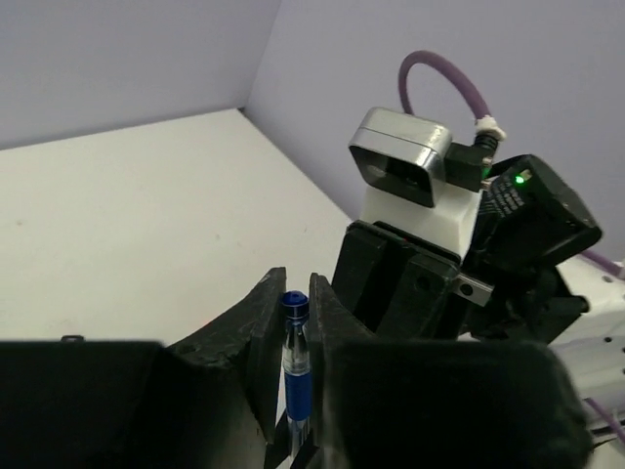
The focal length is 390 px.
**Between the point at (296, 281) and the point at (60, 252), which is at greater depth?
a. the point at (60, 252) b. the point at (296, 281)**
b. the point at (296, 281)

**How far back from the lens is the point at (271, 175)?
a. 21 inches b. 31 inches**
b. 31 inches

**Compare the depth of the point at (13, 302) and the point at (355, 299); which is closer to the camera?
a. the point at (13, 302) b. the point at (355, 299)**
b. the point at (355, 299)

